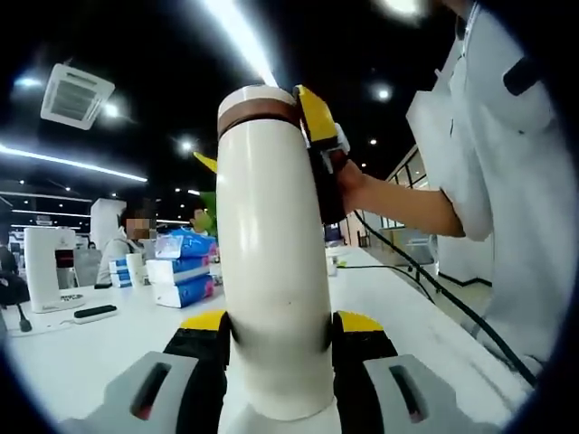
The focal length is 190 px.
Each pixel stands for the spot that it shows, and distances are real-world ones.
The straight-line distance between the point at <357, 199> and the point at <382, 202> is 4.3 centimeters.
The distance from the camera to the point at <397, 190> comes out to 26.8 centimeters.
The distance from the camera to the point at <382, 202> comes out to 26.7 centimeters.
